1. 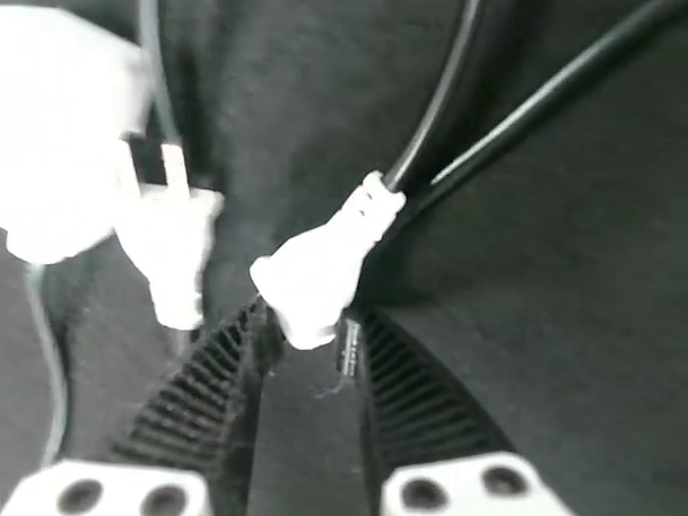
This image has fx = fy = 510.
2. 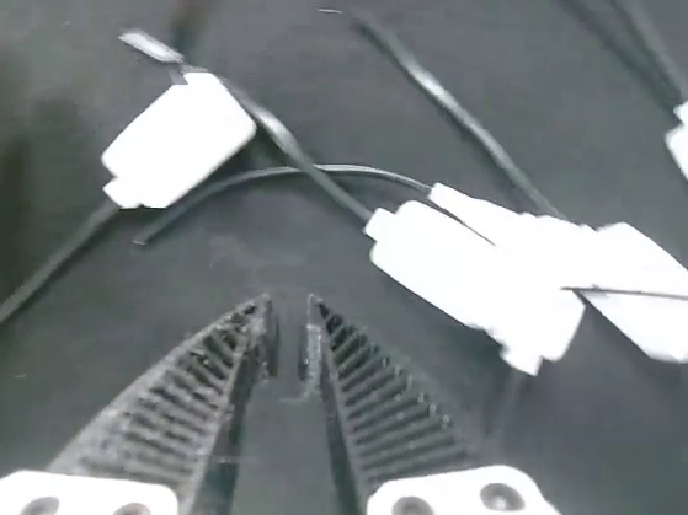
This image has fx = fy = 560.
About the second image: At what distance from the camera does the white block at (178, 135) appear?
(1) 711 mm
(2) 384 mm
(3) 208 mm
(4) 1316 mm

3

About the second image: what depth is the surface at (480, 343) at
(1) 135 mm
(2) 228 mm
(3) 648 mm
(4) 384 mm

2

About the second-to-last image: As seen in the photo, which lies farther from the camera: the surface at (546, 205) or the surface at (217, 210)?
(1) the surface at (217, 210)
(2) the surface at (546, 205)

1

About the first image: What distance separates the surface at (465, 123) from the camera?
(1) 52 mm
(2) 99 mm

2

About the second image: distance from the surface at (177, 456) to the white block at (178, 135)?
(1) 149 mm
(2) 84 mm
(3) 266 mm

1

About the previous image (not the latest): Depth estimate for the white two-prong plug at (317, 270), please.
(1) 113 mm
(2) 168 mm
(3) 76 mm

1

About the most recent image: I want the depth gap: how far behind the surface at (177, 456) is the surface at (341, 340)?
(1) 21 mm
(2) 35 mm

2

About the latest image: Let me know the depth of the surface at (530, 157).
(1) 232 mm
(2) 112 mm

1

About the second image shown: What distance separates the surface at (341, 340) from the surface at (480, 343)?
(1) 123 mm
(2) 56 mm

1

